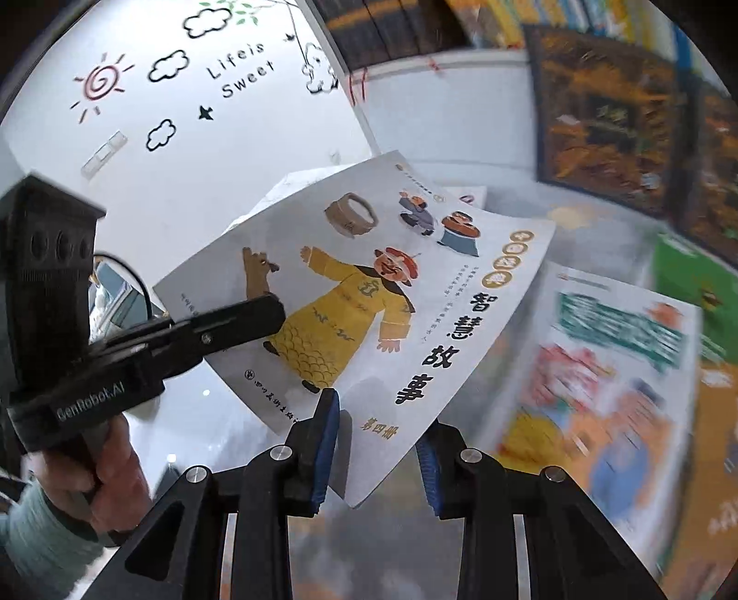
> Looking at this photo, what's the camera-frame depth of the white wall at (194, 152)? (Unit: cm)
104.6
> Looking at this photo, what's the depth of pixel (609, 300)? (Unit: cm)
16.8
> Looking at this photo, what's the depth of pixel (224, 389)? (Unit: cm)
28.2
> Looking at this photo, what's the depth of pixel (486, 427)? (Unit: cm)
16.7
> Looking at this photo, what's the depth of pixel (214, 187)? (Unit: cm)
119.4
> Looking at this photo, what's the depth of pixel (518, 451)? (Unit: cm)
14.6
